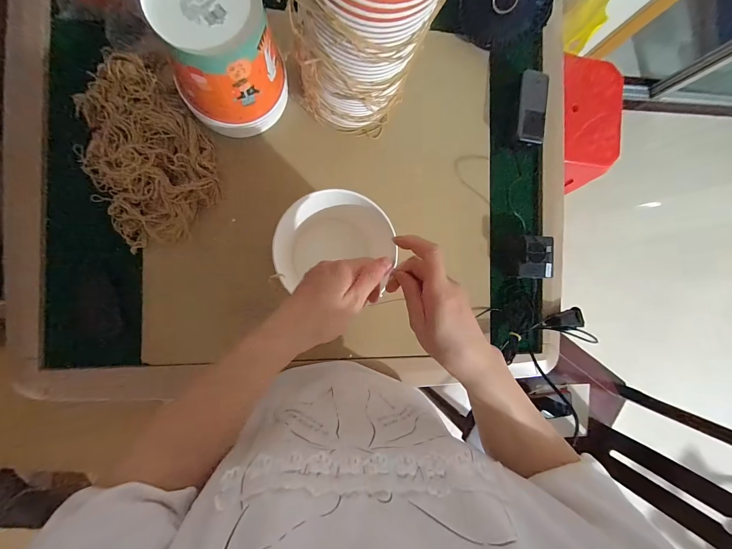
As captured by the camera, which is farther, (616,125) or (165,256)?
(616,125)

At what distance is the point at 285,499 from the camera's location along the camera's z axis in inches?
8.64

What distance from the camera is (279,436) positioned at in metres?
0.292

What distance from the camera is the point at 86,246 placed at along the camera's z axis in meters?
0.515

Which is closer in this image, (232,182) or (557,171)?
(232,182)

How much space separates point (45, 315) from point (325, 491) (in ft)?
1.750

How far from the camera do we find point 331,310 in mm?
278

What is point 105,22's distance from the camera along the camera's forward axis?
46.5 centimetres

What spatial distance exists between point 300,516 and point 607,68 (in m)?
1.159

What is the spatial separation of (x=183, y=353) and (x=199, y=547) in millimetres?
365

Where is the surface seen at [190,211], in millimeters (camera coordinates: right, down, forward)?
(-276, -99, 504)

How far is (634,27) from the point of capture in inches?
44.41

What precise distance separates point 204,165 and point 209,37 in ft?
0.586

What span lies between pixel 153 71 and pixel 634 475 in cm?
146.2

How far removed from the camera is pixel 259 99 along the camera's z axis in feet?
1.524

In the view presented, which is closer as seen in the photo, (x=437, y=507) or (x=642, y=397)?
(x=437, y=507)

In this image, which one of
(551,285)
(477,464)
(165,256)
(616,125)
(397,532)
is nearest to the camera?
(397,532)

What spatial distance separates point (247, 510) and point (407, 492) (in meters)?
0.114

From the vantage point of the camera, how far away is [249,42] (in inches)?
15.29

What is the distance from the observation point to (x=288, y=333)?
28.2cm

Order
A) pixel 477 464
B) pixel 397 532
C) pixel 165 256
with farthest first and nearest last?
pixel 165 256 → pixel 477 464 → pixel 397 532

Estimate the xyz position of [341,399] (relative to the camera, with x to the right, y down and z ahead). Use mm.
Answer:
(-29, 149, 381)

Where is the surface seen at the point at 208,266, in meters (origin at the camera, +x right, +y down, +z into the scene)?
(-0.258, -0.012, 0.524)
